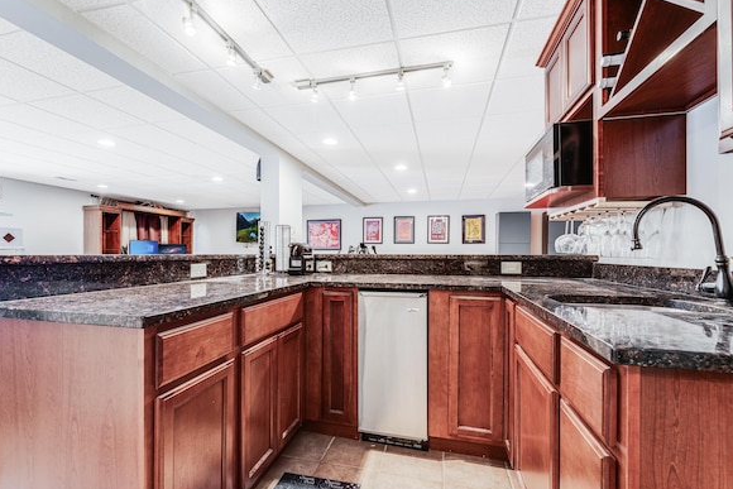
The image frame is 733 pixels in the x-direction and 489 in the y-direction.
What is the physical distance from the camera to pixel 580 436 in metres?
0.90

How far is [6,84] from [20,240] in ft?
16.3

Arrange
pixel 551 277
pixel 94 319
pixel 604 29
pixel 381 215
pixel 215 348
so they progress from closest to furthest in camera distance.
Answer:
1. pixel 94 319
2. pixel 215 348
3. pixel 604 29
4. pixel 551 277
5. pixel 381 215

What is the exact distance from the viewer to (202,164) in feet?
16.1

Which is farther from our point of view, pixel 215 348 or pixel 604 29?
pixel 604 29

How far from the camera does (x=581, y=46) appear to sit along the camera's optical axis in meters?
1.70

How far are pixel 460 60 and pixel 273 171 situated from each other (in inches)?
96.1

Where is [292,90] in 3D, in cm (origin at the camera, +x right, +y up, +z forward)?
(-55, 114, 264)

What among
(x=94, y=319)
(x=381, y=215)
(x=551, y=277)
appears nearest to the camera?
(x=94, y=319)

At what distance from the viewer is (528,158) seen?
2236 millimetres

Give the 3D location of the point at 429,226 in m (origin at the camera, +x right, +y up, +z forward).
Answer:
(1.49, 0.42, 8.53)

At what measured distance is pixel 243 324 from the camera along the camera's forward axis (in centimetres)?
145

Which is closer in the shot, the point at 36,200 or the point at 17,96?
the point at 17,96

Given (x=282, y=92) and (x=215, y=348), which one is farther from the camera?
(x=282, y=92)

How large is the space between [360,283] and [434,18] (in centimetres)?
145

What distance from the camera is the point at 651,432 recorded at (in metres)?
0.69

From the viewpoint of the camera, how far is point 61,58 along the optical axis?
2.23 m

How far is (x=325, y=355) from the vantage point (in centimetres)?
210

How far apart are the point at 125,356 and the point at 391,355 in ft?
4.43

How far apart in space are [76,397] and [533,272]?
2.46m

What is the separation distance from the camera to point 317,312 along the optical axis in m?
2.11

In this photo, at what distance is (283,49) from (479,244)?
277 inches

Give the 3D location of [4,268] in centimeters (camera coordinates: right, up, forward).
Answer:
(-127, -9, 122)
